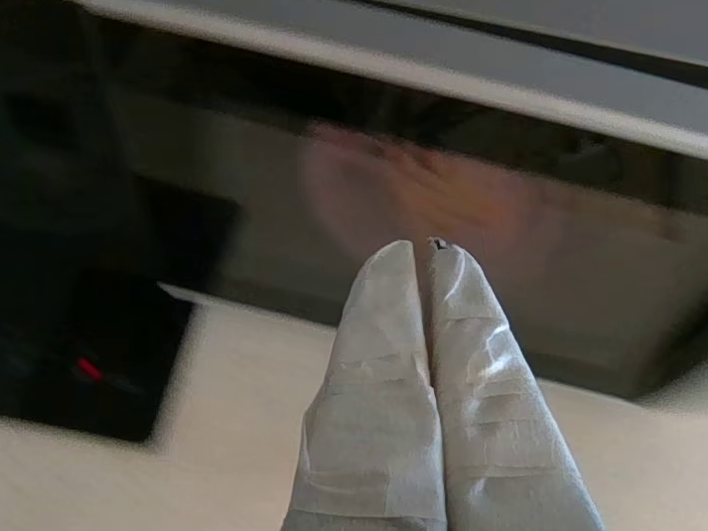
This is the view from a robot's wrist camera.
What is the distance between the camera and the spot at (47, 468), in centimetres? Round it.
43 cm

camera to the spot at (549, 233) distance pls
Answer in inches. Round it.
13 in

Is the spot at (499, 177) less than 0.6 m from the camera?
Yes

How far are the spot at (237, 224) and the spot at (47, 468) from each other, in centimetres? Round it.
22 cm

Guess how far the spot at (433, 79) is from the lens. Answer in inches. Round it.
10 in

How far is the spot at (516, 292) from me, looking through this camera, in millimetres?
385 mm

